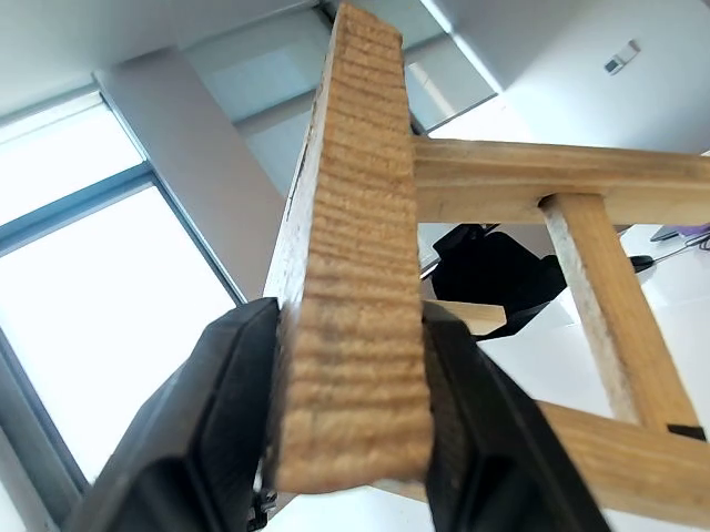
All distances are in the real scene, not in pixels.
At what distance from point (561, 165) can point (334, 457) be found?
0.138m

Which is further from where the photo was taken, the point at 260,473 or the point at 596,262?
the point at 596,262

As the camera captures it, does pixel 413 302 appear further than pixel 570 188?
No

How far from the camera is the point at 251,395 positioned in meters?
0.068

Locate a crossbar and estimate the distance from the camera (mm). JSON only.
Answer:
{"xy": [600, 299], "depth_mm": 124}

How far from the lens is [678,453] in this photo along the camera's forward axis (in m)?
0.096

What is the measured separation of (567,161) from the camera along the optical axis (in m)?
0.135

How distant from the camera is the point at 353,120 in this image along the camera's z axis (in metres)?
0.103

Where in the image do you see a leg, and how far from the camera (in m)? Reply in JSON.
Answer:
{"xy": [555, 177], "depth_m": 0.136}

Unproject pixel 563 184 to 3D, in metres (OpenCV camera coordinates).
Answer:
(0.088, -0.041, 0.139)

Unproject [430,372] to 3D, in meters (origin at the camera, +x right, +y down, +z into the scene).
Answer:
(0.016, 0.018, 0.067)

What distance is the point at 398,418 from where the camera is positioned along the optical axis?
65mm

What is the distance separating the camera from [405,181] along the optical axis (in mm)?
96

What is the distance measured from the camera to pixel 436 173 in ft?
0.404

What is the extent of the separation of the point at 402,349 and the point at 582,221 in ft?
0.375

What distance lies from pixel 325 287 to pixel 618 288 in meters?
0.119

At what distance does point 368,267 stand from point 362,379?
0.086ft

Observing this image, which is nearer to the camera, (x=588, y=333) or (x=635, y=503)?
(x=635, y=503)

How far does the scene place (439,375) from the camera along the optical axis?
0.064 m
